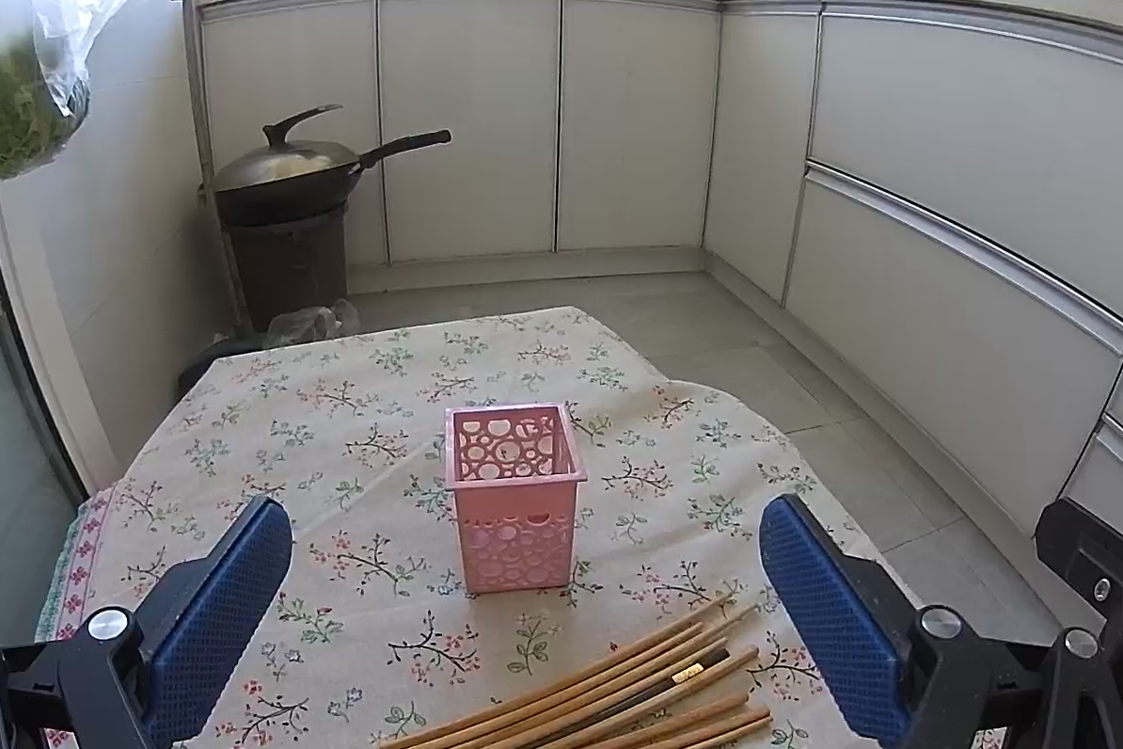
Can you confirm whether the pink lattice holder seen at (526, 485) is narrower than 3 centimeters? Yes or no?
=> No
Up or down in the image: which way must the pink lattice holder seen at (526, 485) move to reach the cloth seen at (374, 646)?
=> Down
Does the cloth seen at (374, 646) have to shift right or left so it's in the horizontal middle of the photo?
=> Right
